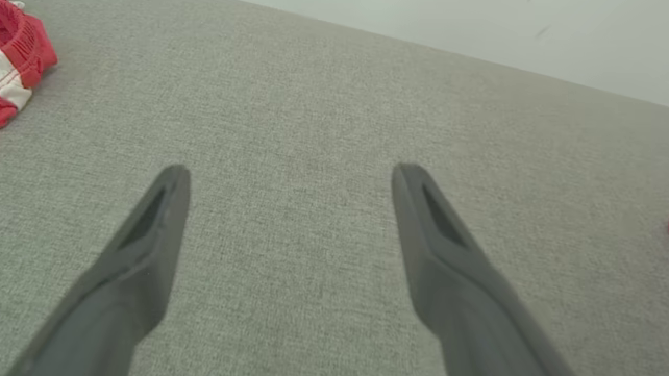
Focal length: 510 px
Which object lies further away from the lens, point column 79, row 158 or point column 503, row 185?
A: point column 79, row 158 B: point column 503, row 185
B
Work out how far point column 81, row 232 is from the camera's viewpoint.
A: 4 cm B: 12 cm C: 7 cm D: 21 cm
D
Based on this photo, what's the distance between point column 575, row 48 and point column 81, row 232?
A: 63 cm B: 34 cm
A
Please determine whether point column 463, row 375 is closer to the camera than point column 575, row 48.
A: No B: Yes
B
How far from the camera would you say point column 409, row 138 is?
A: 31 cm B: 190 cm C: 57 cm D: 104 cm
A
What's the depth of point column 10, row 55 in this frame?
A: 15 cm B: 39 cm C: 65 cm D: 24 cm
D
